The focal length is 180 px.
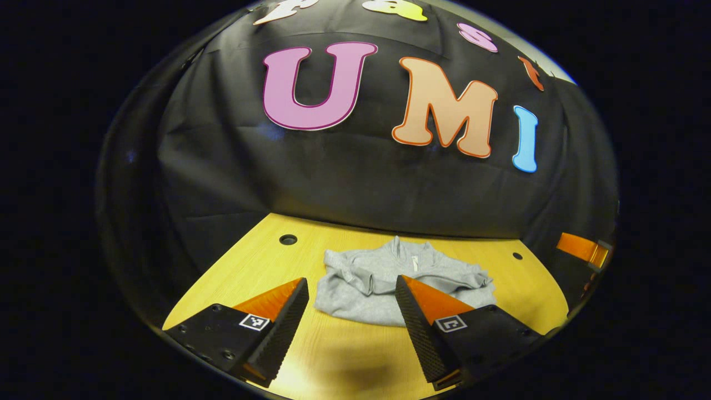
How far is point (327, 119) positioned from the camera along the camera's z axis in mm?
399

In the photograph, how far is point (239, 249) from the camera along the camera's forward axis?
38.6 centimetres

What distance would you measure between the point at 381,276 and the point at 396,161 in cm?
32.5

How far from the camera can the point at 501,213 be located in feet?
1.591

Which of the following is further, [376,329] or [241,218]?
[241,218]

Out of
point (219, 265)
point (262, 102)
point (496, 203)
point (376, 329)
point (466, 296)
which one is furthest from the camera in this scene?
point (496, 203)

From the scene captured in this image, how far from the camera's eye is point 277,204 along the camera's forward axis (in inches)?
21.42

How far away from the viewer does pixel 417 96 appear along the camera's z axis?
355mm

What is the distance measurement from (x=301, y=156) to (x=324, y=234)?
265mm

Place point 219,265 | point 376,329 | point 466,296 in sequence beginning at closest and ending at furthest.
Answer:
point 376,329 < point 466,296 < point 219,265

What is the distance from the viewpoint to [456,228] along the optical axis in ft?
1.696

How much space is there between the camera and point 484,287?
11.46 inches

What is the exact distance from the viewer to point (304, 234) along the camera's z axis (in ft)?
1.645

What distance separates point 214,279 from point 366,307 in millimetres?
335

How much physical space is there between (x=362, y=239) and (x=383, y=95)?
1.483ft

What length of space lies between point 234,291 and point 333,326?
21.3 centimetres

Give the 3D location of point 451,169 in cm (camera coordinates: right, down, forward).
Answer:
(27.3, -10.9, 44.4)

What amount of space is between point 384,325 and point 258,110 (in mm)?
665

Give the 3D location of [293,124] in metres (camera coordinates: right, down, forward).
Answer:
(-0.168, -0.242, 0.413)

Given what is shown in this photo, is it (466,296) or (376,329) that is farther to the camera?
(466,296)

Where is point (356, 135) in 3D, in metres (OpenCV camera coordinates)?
(0.003, -0.194, 0.420)

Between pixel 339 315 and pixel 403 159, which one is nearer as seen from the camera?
pixel 339 315

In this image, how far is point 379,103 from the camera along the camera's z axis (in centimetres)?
37.4
